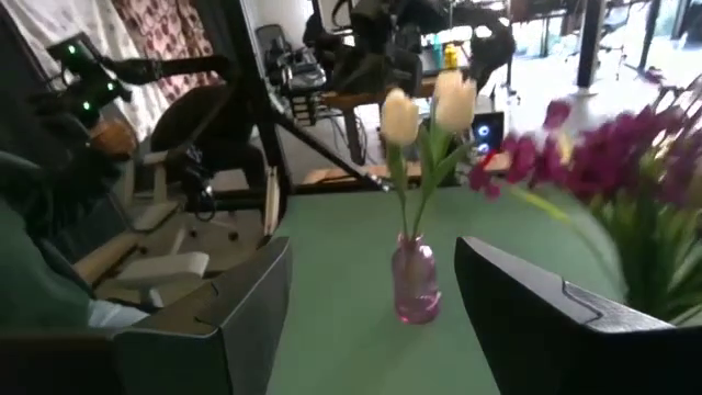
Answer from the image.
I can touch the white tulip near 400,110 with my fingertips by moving 3.5 centimeters right, 1.3 centimeters up and 23.4 centimeters forward.
